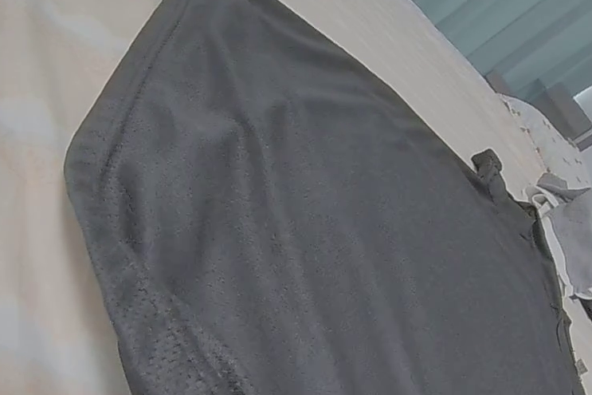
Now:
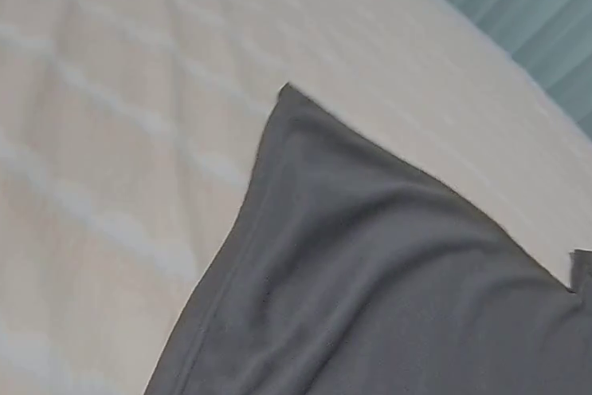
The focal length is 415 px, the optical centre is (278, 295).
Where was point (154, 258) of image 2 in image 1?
out of view
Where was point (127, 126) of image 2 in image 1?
out of view
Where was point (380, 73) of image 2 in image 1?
out of view
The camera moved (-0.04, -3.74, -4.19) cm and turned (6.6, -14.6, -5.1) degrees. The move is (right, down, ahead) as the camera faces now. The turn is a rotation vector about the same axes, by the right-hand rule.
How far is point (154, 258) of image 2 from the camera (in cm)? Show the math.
Match in image 1: out of view, so can't triangulate
Depth by eye ≈ 19.5 cm
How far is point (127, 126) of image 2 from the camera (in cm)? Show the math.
Match in image 1: out of view, so can't triangulate
Depth by eye ≈ 22.1 cm
